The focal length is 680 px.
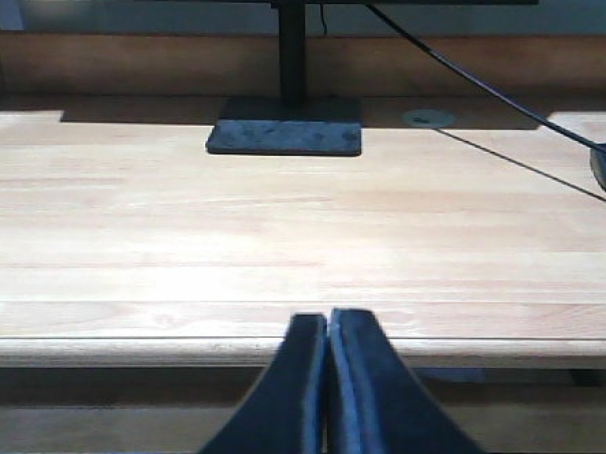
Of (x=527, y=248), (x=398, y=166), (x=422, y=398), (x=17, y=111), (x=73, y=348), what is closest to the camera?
(x=422, y=398)

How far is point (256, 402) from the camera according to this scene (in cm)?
8.6

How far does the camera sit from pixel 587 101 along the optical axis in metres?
0.890

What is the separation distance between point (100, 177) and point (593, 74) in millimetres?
653

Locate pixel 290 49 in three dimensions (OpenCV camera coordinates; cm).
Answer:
(-1.4, -22.1, 83.5)

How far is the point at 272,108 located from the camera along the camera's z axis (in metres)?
0.856

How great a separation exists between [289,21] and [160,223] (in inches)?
13.16

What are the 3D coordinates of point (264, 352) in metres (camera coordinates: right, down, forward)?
(-0.025, 0.085, 0.467)

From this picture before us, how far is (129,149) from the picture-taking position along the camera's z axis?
0.769m

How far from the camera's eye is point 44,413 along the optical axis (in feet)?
1.683

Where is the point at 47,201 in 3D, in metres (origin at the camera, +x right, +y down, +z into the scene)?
(-0.241, -0.025, 0.657)

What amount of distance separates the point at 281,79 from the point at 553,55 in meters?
0.368

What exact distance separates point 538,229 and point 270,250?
0.788ft

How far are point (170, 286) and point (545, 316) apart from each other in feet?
0.914

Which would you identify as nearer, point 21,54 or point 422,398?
point 422,398

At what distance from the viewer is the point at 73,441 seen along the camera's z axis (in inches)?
20.57

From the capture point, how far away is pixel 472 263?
21.72 inches

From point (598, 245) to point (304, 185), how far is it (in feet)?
0.916

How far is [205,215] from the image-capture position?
0.630 meters

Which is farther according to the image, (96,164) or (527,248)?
(96,164)

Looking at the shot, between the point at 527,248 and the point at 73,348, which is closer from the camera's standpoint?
the point at 73,348

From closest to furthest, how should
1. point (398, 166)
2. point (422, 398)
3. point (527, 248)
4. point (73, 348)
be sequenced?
point (422, 398) < point (73, 348) < point (527, 248) < point (398, 166)

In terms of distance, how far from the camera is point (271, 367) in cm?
9.6
